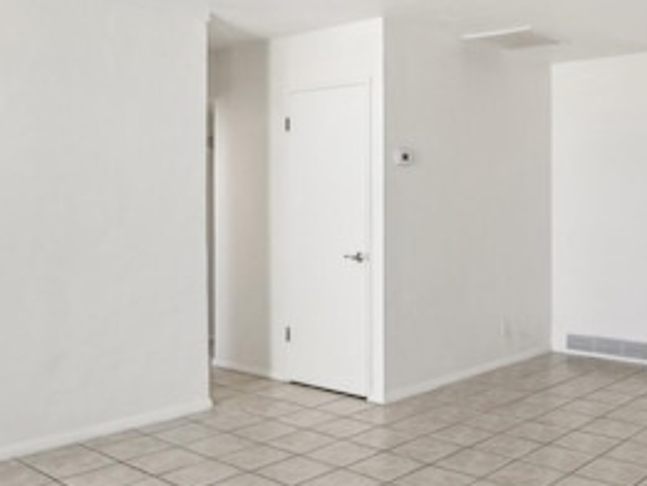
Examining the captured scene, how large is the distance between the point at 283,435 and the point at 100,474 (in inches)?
38.7

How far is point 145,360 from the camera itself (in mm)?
4897

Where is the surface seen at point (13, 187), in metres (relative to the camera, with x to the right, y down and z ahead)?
(-1.55, -0.30, 4.32)

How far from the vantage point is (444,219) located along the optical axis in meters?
5.56

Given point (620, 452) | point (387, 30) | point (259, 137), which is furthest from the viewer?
point (259, 137)

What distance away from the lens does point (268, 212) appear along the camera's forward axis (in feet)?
19.6

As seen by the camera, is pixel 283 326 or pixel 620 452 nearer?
pixel 620 452

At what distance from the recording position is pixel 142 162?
15.7 ft

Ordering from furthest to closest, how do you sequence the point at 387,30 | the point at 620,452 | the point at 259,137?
the point at 259,137 → the point at 387,30 → the point at 620,452

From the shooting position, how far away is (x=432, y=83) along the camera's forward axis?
5.40 m

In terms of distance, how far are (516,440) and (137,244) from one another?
2.46 metres

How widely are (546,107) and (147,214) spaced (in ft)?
11.6

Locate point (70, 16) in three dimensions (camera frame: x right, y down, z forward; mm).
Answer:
(-1339, -1247, 4450)

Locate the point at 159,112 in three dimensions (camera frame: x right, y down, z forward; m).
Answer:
(-0.94, -0.79, 4.84)

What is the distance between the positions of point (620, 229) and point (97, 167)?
400 centimetres

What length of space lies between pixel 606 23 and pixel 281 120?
7.94ft

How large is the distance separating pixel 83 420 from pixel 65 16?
2217 millimetres

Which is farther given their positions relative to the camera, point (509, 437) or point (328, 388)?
point (328, 388)

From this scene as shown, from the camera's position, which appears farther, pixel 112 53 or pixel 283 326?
pixel 283 326

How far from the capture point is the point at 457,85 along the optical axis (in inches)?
221

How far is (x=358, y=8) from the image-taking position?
475 cm

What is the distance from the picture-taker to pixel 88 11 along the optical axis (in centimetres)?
451

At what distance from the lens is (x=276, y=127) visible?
585 centimetres
